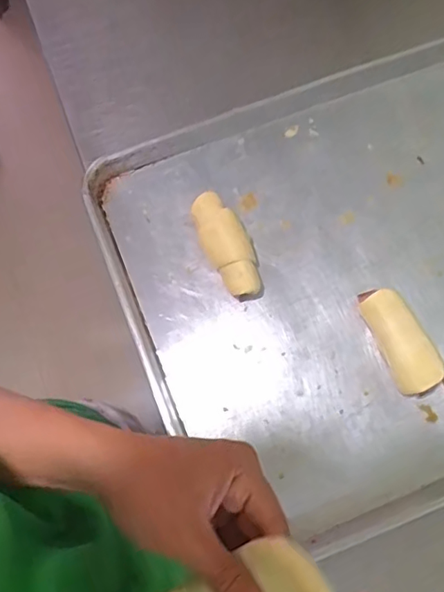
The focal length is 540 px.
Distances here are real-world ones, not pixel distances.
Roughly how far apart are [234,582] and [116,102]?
485 mm

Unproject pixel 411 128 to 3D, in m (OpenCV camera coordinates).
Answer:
(0.197, -0.175, 0.569)

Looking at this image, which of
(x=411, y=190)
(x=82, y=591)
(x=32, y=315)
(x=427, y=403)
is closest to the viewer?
(x=82, y=591)

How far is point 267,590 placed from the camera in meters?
0.29

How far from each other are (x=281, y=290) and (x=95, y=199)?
0.20 meters

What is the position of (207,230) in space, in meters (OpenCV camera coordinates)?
(-0.013, -0.061, 0.510)

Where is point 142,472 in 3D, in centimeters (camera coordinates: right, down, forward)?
(-4.6, 10.3, 31.7)

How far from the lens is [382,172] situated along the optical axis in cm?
56.0

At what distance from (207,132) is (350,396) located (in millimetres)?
298

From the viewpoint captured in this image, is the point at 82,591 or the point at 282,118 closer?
the point at 82,591

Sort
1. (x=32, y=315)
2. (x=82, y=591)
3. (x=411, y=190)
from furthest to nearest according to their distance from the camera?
(x=32, y=315) → (x=411, y=190) → (x=82, y=591)

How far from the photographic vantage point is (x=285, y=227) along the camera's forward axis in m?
0.54

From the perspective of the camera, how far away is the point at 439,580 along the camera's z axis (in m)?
0.45

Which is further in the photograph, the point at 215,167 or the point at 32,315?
the point at 32,315

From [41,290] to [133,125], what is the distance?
1.50 metres

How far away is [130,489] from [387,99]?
47.1 cm

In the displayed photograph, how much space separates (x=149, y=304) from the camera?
0.52 m

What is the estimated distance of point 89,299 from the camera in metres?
2.00

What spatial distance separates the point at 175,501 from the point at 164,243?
0.29 meters

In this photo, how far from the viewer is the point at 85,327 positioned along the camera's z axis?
198.9cm

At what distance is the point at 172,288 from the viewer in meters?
0.53

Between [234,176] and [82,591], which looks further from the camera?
[234,176]

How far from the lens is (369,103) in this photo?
0.57 meters
